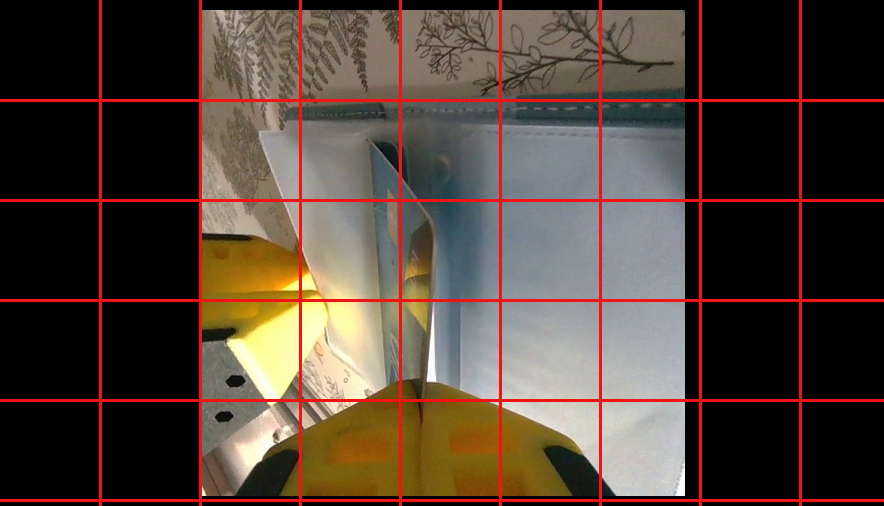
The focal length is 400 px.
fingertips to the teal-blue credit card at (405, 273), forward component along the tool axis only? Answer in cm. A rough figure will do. The fingertips would draw level with the teal-blue credit card at (405, 273) after a forward move of 3 centimeters.
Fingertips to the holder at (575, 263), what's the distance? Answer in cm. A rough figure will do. The holder at (575, 263) is located 5 centimeters from the end effector's fingertips.
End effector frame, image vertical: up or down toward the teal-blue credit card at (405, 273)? In the wrist camera frame, the gripper points at the teal-blue credit card at (405, 273) by going up.
